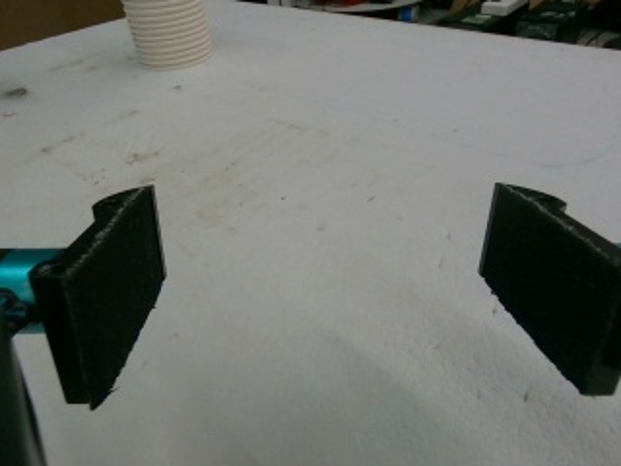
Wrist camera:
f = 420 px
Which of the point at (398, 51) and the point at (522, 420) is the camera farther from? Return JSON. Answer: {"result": "point at (398, 51)"}
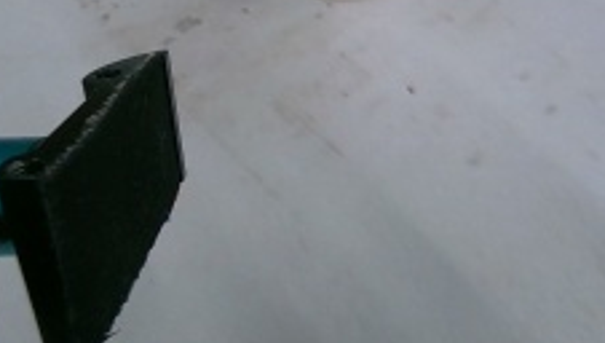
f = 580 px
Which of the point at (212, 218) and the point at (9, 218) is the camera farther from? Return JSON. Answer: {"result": "point at (212, 218)"}
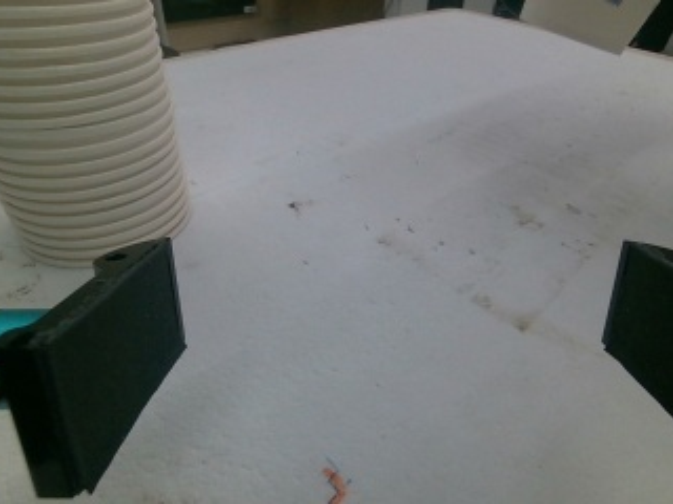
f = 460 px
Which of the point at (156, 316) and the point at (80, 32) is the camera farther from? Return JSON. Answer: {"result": "point at (80, 32)"}
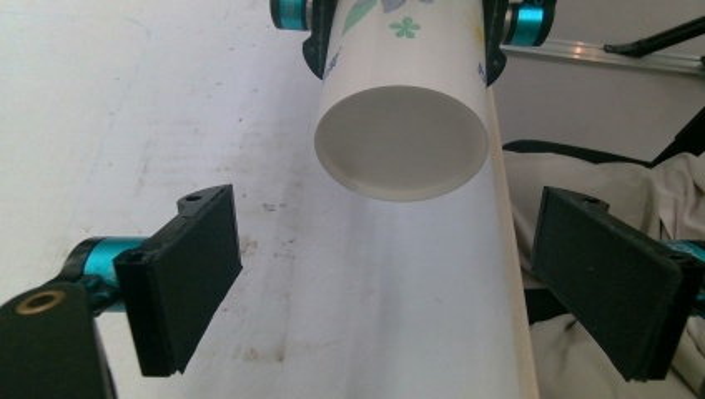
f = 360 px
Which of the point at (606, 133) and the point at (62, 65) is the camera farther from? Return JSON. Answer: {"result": "point at (606, 133)"}
